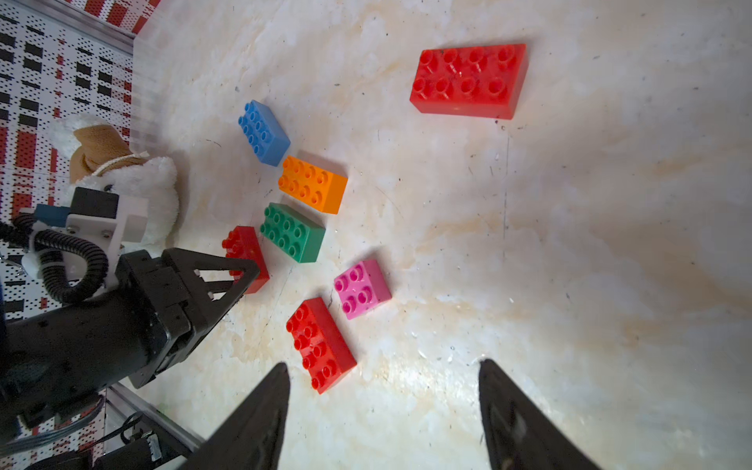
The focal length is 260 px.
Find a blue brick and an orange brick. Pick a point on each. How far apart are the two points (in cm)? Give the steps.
Blue brick: at (262, 129), depth ≈ 27.3 cm
Orange brick: at (311, 185), depth ≈ 23.0 cm
Gap in the image plane ≈ 8.7 cm
Depth gap = 27.3 - 23.0 = 4.3 cm
Distance = √(gap in the image plane² + depth gap²) = √(8.7² + 4.3²) = 9.7 cm
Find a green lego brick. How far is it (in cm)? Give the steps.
Location: (291, 230)
Edges: (282, 248), (302, 215)
Span in pixels = √((302 - 282)² + (248 - 215)²) = 39 px
Actual span ≈ 3.3 cm
Distance from the camera = focal length · actual span / span in pixels = 260 · 3.3 / 39 = 22.0 cm
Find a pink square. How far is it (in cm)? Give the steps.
Location: (361, 288)
Edges: (340, 297), (383, 278)
Span in pixels = √((383 - 340)² + (297 - 278)²) = 47 px
Actual span ≈ 3.6 cm
Distance from the camera = focal length · actual span / span in pixels = 260 · 3.6 / 47 = 19.9 cm
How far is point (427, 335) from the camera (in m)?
0.19
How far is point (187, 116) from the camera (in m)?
0.43
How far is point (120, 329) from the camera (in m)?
0.17
